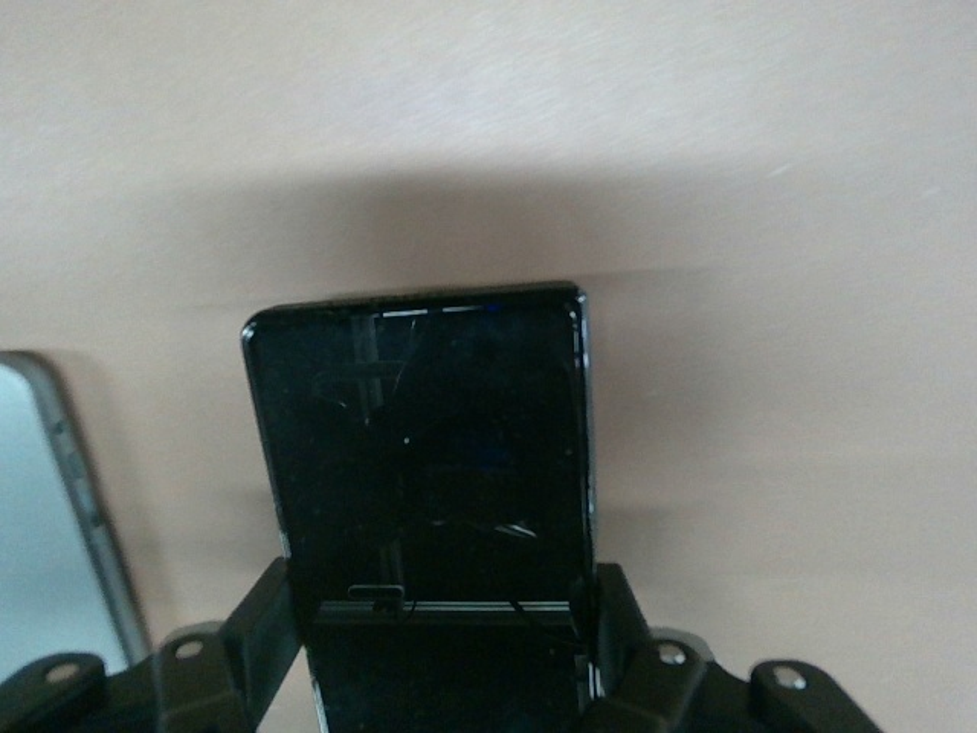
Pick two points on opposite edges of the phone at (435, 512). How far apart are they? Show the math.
Actual size ≈ 6.8 cm
Endpoints: (280, 518), (593, 506)
Size in pixels = √((593 − 280)² + (518 − 506)²) = 313 px
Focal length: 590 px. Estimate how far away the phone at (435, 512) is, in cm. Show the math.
Distance = focal length × actual size / size in pixels = 590 × 6.8 / 313 = 12.8 cm
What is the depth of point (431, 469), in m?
0.12
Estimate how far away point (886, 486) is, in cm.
15.7
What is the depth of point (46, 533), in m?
0.17
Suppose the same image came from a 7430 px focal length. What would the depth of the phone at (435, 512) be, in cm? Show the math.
Distance = focal length × actual size / size in pixels = 7430 × 6.8 / 313 = 161.4 cm
